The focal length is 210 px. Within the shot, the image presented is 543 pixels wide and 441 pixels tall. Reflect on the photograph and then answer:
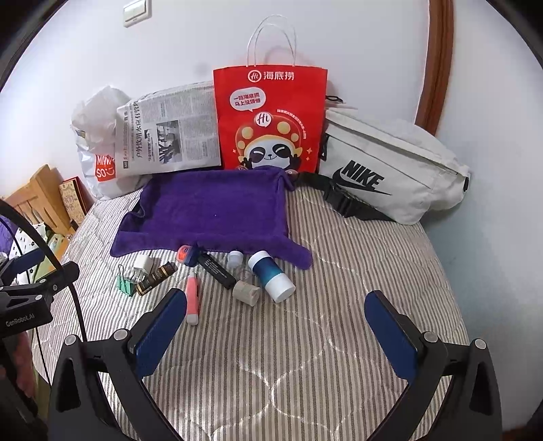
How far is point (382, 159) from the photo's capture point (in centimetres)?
35.3

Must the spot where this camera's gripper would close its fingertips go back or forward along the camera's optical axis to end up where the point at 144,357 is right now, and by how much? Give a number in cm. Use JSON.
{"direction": "back", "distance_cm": 7.2}

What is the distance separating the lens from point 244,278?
0.318 metres

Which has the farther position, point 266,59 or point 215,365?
point 266,59

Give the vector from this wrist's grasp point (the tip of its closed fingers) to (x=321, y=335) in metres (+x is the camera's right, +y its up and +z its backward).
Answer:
(0.060, -0.108, -0.125)

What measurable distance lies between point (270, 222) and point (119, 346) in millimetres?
351

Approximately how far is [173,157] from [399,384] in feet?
2.039

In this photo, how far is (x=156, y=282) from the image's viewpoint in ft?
0.981

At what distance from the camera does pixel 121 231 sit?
0.331m

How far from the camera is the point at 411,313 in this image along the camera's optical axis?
0.267 meters

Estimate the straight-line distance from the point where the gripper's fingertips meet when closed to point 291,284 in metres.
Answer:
0.157

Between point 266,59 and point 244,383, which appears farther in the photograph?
point 266,59

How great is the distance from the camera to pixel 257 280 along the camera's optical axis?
317 millimetres

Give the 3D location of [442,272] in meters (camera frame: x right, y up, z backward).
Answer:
(0.335, -0.086, -0.315)

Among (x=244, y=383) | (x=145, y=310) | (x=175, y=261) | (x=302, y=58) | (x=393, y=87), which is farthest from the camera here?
(x=393, y=87)

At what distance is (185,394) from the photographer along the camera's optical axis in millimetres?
187

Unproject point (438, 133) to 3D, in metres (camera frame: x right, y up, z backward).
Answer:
(0.471, 0.281, -0.415)

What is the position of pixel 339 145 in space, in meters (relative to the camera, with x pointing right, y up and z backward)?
(0.136, 0.184, -0.410)

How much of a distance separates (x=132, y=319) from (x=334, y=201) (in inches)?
17.37

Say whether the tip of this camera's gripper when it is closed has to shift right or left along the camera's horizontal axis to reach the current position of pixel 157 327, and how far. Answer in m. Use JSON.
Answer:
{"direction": "left", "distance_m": 0.052}

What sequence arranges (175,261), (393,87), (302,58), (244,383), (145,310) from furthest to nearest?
1. (393,87)
2. (302,58)
3. (175,261)
4. (145,310)
5. (244,383)

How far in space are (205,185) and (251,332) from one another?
0.354 meters

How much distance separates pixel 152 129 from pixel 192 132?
4.31 inches

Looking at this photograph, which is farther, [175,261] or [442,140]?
[442,140]

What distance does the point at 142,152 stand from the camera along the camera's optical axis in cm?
40.0

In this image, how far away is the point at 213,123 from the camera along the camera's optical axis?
1.322 ft

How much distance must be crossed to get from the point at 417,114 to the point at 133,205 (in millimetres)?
845
